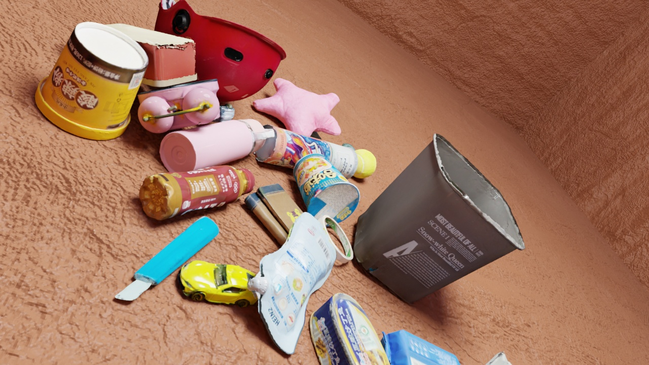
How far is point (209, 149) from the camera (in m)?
0.70
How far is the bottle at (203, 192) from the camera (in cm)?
63.9
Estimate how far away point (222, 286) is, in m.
0.54
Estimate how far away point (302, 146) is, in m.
0.86
